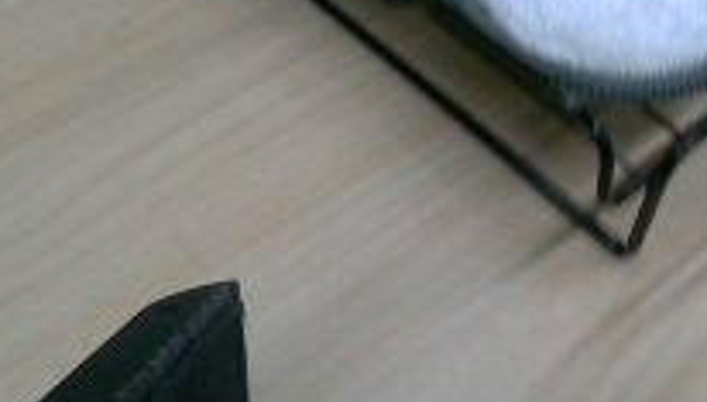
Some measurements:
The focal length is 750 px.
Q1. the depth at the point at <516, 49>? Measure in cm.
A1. It's 18.3 centimetres away.

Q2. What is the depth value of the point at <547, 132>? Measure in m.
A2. 0.224 metres or so.

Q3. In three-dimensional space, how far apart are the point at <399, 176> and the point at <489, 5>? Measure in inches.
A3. Just about 2.2 inches.

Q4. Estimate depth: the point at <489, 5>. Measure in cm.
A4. About 18.8 centimetres.

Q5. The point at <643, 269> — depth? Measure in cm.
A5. Roughly 19.1 centimetres.

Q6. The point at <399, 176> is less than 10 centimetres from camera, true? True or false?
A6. False

